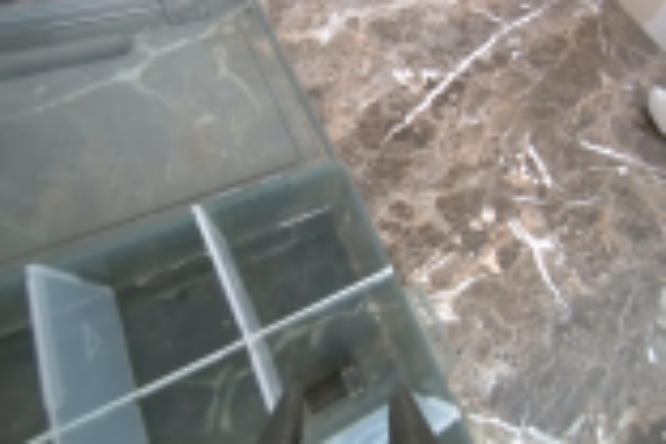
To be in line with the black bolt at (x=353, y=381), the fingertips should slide 0.6 cm right.
